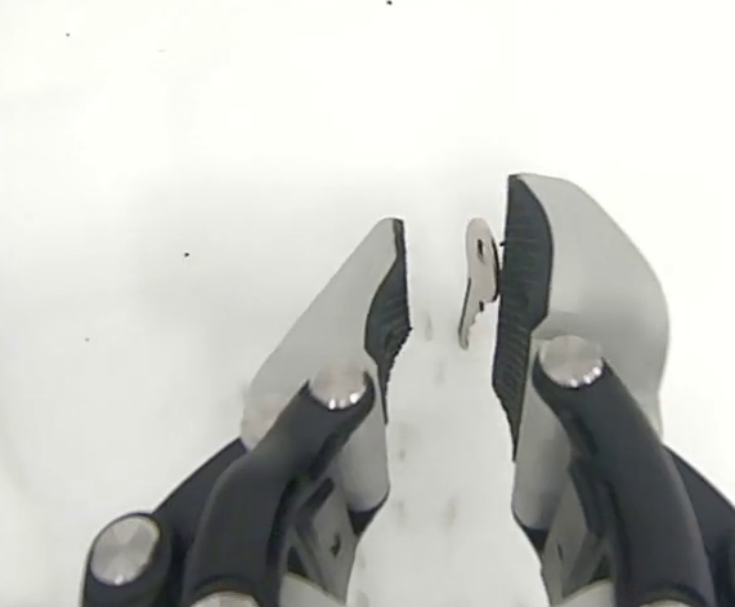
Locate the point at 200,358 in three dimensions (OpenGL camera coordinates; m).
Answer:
(-0.042, -0.014, -0.164)

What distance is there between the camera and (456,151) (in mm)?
153

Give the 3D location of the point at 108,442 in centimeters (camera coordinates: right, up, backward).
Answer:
(-6.7, -3.6, -17.0)

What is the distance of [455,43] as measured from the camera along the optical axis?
0.492 feet

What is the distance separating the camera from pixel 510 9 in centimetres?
14.8

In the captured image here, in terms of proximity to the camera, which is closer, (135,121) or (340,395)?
(340,395)

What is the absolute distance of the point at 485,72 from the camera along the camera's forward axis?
0.493 ft

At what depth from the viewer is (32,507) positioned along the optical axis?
17.5 cm

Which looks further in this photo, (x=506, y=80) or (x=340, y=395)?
(x=506, y=80)

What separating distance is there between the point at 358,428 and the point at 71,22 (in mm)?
142

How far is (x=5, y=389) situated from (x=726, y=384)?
192 mm

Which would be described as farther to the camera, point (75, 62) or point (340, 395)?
point (75, 62)

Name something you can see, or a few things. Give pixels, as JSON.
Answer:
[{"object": "little silver key", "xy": [479, 284]}]

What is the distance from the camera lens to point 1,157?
164 mm

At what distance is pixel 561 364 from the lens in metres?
0.077

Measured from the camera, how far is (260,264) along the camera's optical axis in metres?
0.160

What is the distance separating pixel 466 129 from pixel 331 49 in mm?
41

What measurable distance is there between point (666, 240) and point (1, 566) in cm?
20.0
